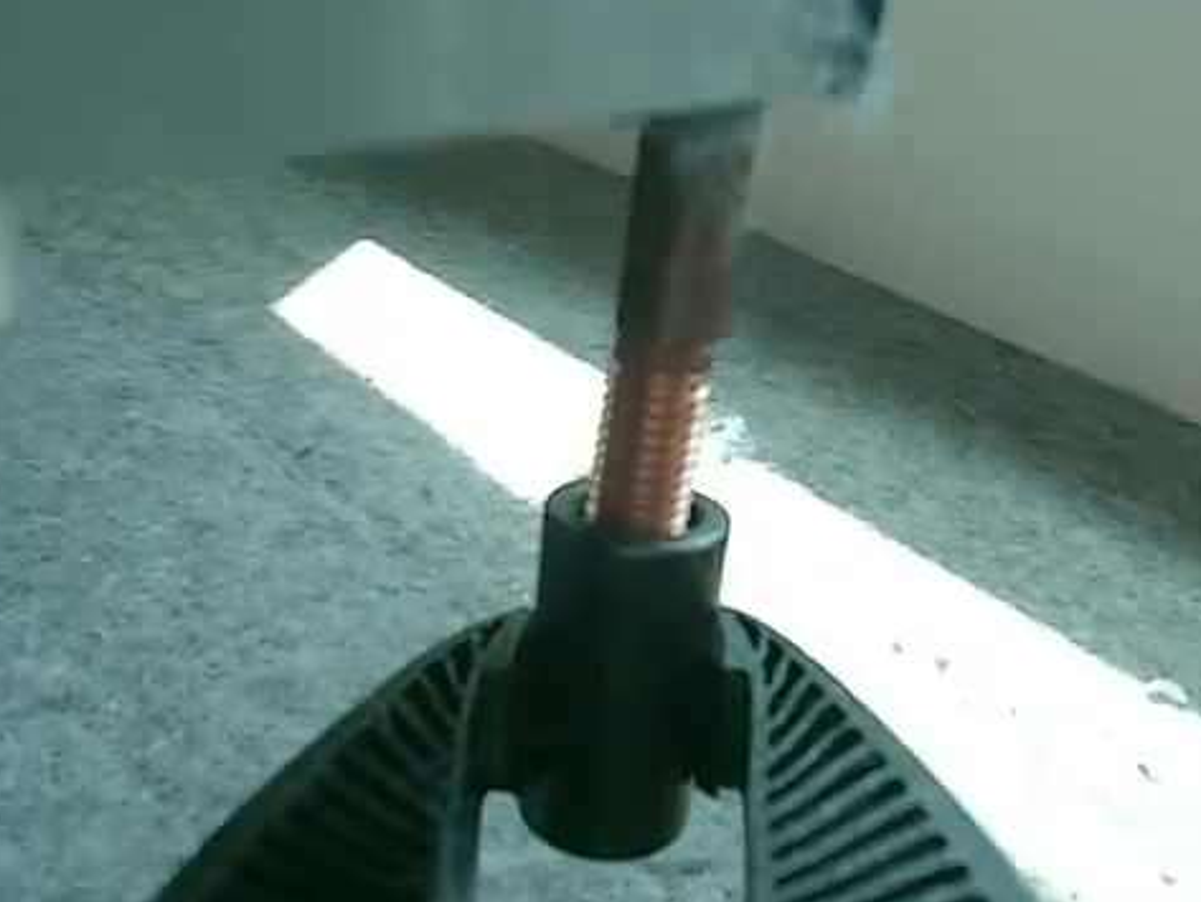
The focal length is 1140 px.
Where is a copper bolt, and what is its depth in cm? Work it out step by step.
Pixel: (691, 171)
Edges: (617, 312), (728, 327)
Apparent span = √((728 - 617)² + (327 - 312)²) = 112 px
Actual span ≈ 1.0 cm
Distance from the camera = focal length · actual span / apparent span = 1140 · 1.0 / 112 = 10.2 cm
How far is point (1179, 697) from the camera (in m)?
0.327
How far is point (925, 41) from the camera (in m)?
0.509
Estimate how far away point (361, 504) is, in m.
0.364
